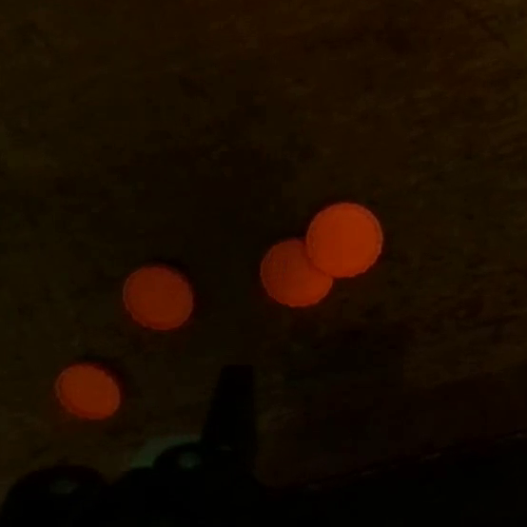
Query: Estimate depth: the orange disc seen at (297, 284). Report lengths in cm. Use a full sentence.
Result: From the lens, the orange disc seen at (297, 284) is about 30.6 centimetres away.
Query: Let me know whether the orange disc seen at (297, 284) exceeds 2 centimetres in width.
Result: Yes
